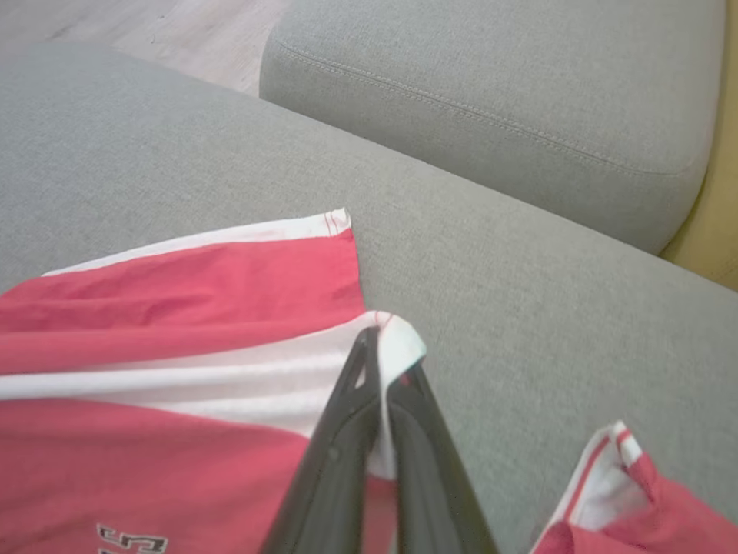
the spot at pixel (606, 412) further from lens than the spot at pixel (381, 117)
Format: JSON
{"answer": false}
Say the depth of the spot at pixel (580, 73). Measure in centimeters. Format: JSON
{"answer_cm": 41.8}
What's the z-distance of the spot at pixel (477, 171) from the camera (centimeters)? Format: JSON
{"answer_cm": 44.8}
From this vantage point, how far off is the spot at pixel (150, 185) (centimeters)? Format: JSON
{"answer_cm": 31.3}
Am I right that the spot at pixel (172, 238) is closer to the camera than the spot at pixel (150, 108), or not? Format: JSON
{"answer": true}
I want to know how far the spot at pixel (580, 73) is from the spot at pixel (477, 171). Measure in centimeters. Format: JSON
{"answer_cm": 14.6}
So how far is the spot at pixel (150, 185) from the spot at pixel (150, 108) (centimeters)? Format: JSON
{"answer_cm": 11.0}
